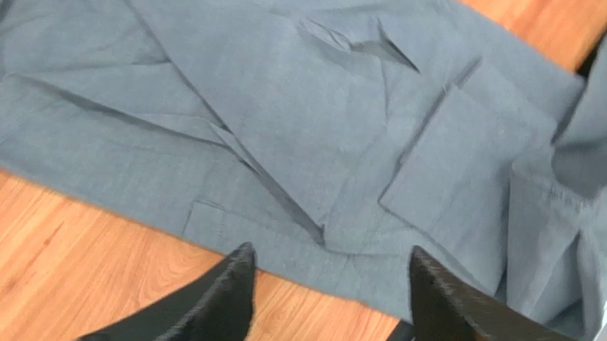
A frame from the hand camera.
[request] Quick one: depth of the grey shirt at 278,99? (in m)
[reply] About 0.375 m
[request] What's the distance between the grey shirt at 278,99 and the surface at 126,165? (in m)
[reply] About 0.126 m
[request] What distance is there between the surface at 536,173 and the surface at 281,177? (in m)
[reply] About 0.205 m
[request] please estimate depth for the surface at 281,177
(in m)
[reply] About 0.368 m
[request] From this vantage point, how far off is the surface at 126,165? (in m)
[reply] About 0.357 m
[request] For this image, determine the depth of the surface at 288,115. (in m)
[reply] About 0.375 m
